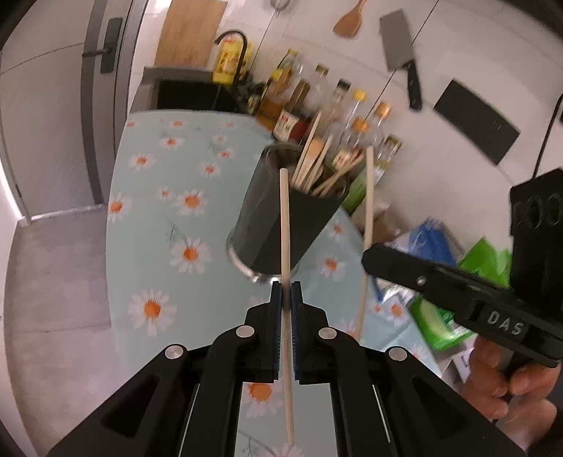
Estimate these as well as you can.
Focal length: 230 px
Q1. how far away is the spot at pixel [453, 97] from the camera in this shot
A1. 28.8 cm.

Q2. how far away is the spot at pixel [461, 285] from the camera in this shot
A2. 7.9 cm.

Q3. how far away is the spot at pixel [223, 272] from the camera in this shot
A3. 30.5 cm.

Q4. how far away is the spot at pixel [153, 102] from the camera in this shot
A4. 56.8 cm.

Q5. how far away is the spot at pixel [112, 291] from the camera in this shot
A5. 22.0 cm.

Q6. how far away is the spot at pixel [248, 274] from the camera in this shot
A6. 31.4 cm.

Q7. Tell me if the spot at pixel [368, 61] is beyond 70 cm from the camera. Reply YES or NO.
A7. NO.

Q8. The spot at pixel [248, 274] from the spot at pixel [453, 97], distance?
A8. 49.7 cm.

